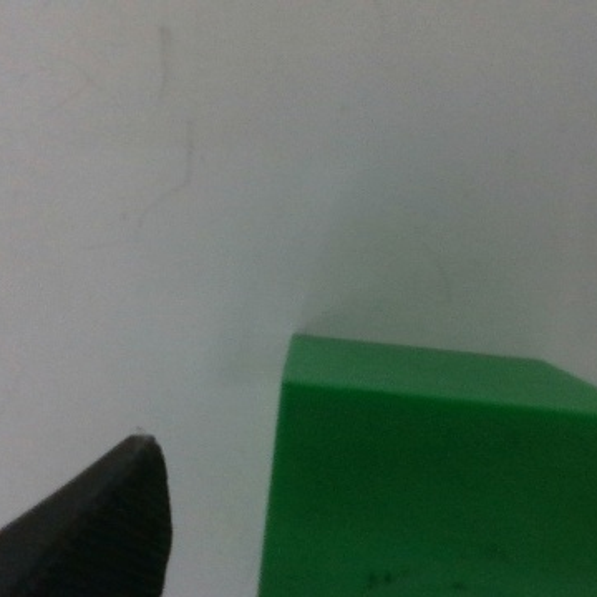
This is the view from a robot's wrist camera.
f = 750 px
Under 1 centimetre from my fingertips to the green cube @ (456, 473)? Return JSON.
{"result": false}
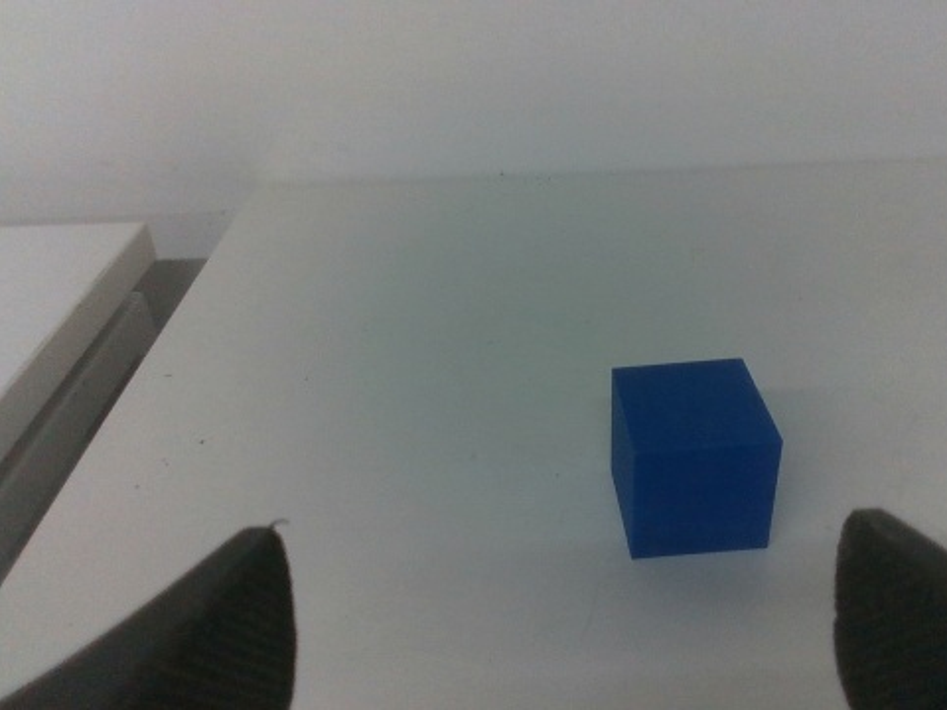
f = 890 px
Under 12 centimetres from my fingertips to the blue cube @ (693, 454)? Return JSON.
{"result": false}
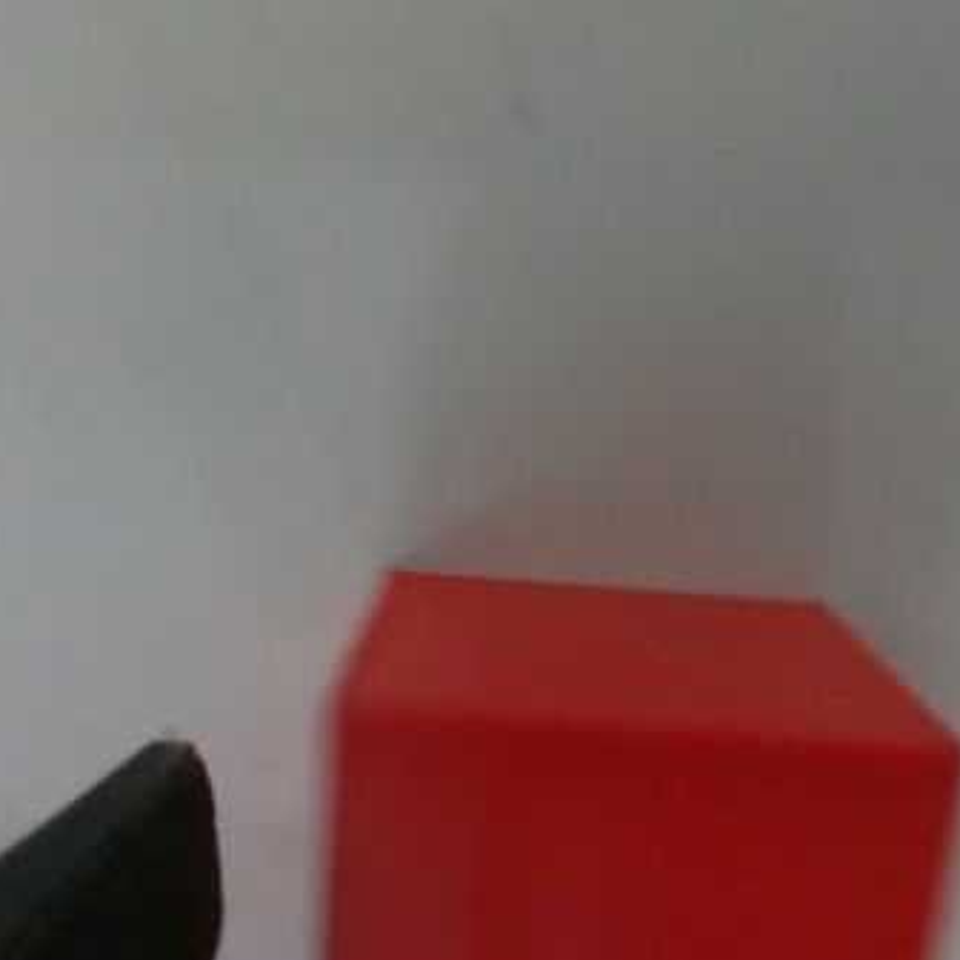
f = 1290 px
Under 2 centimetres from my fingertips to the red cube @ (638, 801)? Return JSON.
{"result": true}
